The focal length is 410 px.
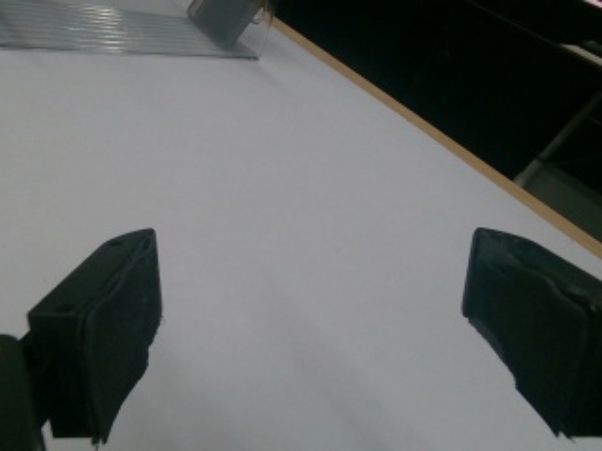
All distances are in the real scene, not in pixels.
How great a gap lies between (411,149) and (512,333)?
348mm

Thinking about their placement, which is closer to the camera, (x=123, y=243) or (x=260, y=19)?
(x=123, y=243)

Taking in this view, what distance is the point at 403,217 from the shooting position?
0.309 meters

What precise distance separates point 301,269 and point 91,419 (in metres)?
0.166

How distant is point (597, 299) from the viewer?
0.068 m

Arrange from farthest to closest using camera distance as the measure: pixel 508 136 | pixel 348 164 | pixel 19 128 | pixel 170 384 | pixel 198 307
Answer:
pixel 508 136 → pixel 348 164 → pixel 19 128 → pixel 198 307 → pixel 170 384

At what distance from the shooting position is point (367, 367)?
0.641 feet

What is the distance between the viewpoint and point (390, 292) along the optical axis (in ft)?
0.793

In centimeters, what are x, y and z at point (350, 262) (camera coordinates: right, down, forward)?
(2.9, 2.2, 24.8)

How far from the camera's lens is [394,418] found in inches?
7.12

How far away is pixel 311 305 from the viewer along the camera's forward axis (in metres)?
0.209

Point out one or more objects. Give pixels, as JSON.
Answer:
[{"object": "clear plastic tray", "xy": [104, 29]}]

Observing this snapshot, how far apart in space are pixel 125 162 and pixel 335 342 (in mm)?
157

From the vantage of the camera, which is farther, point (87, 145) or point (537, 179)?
point (537, 179)

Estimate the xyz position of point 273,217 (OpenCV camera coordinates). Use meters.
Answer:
(-0.017, -0.005, 0.250)

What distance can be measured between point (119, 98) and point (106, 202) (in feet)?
0.364

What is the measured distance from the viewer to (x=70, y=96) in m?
0.262

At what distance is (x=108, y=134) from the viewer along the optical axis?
0.248 meters
